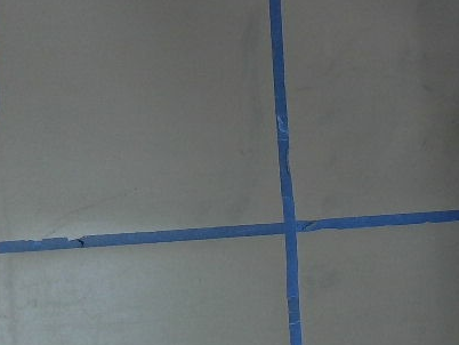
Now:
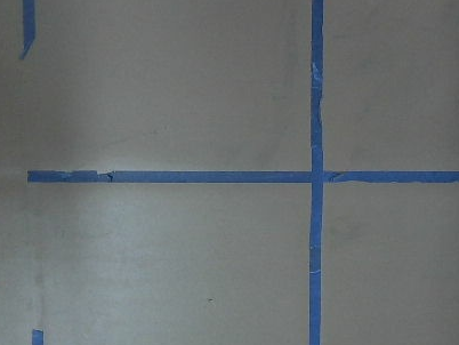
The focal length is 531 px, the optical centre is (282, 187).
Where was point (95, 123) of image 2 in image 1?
[63, 190]
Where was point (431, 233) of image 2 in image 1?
[406, 275]
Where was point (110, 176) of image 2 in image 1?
[81, 241]
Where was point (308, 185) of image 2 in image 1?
[282, 236]
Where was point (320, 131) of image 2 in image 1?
[289, 182]
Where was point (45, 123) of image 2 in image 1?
[12, 193]
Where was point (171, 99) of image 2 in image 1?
[139, 161]
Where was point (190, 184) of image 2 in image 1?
[163, 244]
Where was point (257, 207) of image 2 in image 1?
[232, 262]
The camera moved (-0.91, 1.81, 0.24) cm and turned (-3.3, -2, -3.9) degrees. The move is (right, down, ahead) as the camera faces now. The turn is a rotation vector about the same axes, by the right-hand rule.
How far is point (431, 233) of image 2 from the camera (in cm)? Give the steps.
In image 1: (406, 275)
Lens distortion: small
Without the rotation = (406, 275) rotated by (3.3, 2, 3.9) degrees = (419, 253)
Shift in y = 253 - 233 = 20 px
Pixels from centre = 253 - 187 = 66 px
Depth = (focal length · move down - pixels from centre · move ahead) / shift = (531 · 1.81 - 66 · 0.24) / 20 = (961.11 - 15.84) / 20 = 945.27 / 20 = 47.3 cm
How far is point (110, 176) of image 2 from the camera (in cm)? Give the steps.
In image 1: (81, 241)
Lens distortion: small
Without the rotation = (81, 241) rotated by (3.3, 2, 3.9) degrees = (100, 197)
Shift in y = 197 - 176 = 21 px
Pixels from centre = 197 - 187 = 10 px
Depth = (focal length · move down - pixels from centre · move ahead) / shift = (531 · 1.81 - 10 · 0.24) / 21 = (961.11 - 2.4) / 21 = 958.71 / 21 = 45.7 cm
